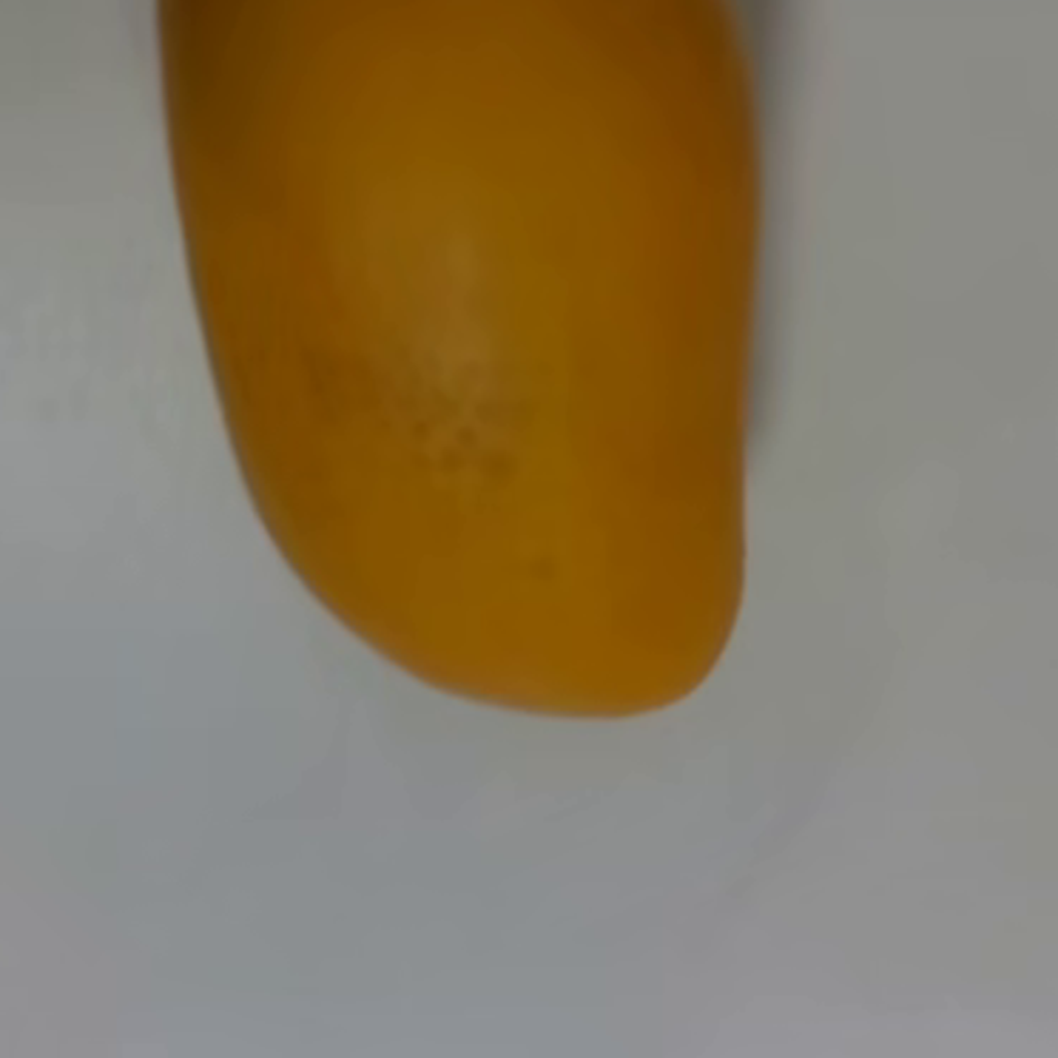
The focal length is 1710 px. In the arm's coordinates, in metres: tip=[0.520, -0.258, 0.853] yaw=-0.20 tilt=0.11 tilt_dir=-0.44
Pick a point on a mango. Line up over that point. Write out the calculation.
Mango: pixel (459, 206)
Where the gripper would land: (455, 443)
Error right in the image ~ 0.001 m
Error up in the image ~ 0.026 m
Image right, in the arm's axes = (cos(yaw), sin(yaw)) = (cos(-0.20), sin(-0.20)) = (0.980, -0.199)
Image up, in the arm's axes = (-sin(yaw), cos(yaw)) = (0.199, 0.980)
Move = error right * image right + error up * image up = 0.001 * (0.980, -0.199) + 0.026 * (0.199, 0.980) = (0.006, 0.025) m
Goal = tip + move = (0.520, -0.258) + (0.006, 0.025) = (0.526, -0.233) m
Distance to move = sqrt(0.006**2 + 0.025**2) = 0.026 m
Lined up before moving (within 0.02 m)? 0.026 >= 0.02, so no
